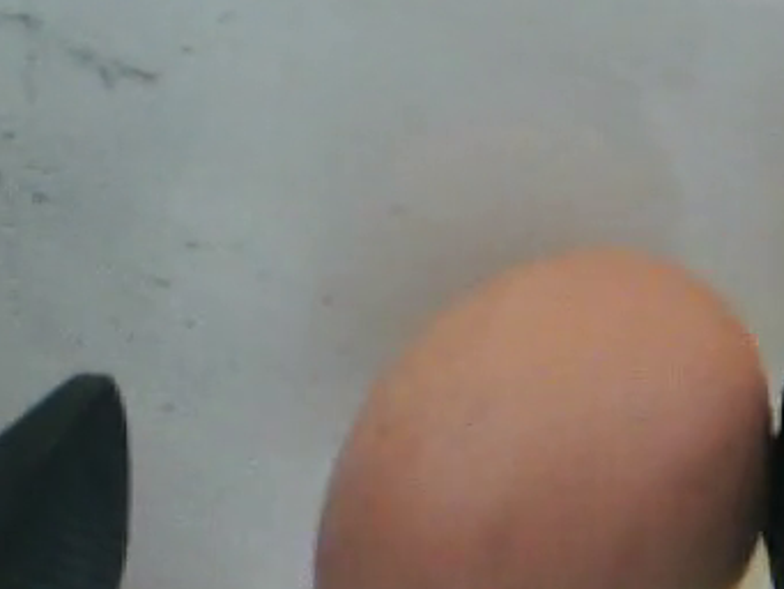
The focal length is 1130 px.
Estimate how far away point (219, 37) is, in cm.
12.3
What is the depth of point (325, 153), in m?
0.13
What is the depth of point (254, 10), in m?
0.12
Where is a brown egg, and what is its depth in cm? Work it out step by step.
Location: (548, 493)
Edges: (327, 501), (762, 501)
Size in pixels = 762 - 327 = 435 px
Physical size ≈ 4.3 cm
Depth = focal length × physical size / size in pixels = 1130 × 4.3 / 435 = 11.2 cm
